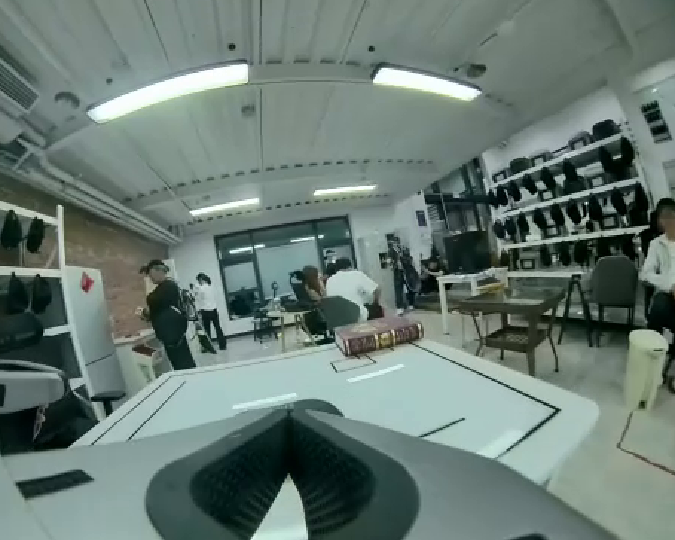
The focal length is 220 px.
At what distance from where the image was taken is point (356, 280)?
2423 millimetres

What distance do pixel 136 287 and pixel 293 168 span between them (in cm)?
330.8

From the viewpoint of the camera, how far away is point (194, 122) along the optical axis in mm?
1911

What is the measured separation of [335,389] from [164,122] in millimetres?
2810

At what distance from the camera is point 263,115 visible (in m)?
2.209

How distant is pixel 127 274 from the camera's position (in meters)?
2.626

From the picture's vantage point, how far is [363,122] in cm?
278.5

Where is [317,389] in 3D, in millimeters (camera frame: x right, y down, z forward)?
(-34, 231, 400)

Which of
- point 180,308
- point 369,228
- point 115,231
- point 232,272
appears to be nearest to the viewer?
point 180,308

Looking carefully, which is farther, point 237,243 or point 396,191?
point 396,191

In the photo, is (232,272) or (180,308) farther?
(232,272)

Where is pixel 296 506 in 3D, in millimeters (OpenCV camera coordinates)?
(-29, 225, 144)

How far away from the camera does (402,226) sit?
506.7 centimetres

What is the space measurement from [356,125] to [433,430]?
3341mm

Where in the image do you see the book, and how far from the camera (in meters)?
(378, 336), 0.563 meters

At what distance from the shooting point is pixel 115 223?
2.493 meters

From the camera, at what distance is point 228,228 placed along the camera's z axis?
4.077 m

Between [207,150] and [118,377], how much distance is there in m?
2.831
